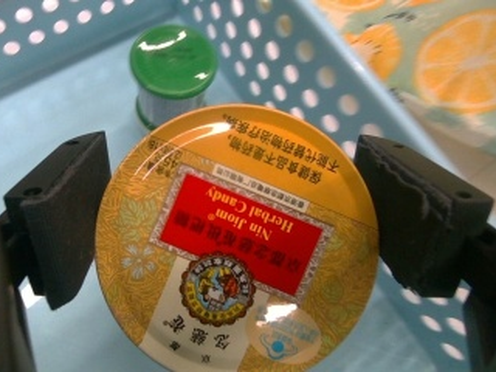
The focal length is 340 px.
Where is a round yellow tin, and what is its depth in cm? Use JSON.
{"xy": [237, 233], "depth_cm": 7.3}
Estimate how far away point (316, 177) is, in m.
0.074
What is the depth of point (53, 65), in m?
0.208
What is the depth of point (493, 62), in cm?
16.9
